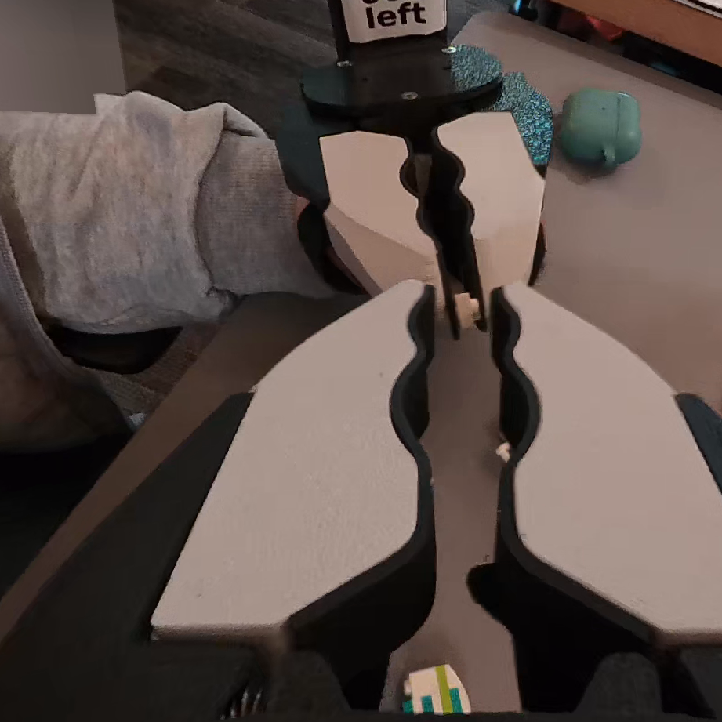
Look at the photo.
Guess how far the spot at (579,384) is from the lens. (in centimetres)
9.2 centimetres.
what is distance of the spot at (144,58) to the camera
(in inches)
60.4 inches.
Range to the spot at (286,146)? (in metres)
0.205 metres.
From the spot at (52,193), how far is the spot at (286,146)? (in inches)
5.5 inches.
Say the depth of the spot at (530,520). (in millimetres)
74 millimetres.
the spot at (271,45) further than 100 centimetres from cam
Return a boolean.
True
